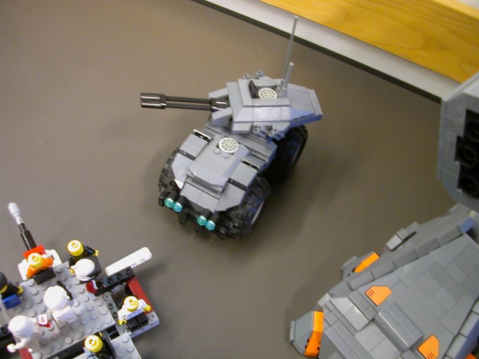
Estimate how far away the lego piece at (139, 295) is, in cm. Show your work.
Endpoints: (131, 279), (149, 312)
Physical span ≈ 2.9 cm
Span in pixels = sqrt((149 - 131)^2 + (312 - 279)^2) = 38 px
Focal length ≈ 510 px
Distance = focal length * physical span / span in pixels = 510 * 2.9 / 38 = 38.9 cm
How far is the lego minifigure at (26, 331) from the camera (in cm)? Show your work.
Endpoints: (20, 315), (20, 349)
Physical span ≈ 2.4 cm
Span in pixels = 349 - 315 = 34 px
Distance = focal length * physical span / span in pixels = 510 * 2.4 / 34 = 36.0 cm
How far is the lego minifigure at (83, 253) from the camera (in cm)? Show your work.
Endpoints: (67, 252), (98, 252)
Physical span ≈ 2.3 cm
Span in pixels = 98 - 67 = 31 px
Distance = focal length * physical span / span in pixels = 510 * 2.3 / 31 = 37.8 cm
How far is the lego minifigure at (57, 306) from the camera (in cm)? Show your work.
Endpoints: (49, 286), (69, 323)
Physical span ≈ 2.9 cm
Span in pixels = sqrt((69 - 49)^2 + (323 - 286)^2) = 42 px
Distance = focal length * physical span / span in pixels = 510 * 2.9 / 42 = 35.2 cm
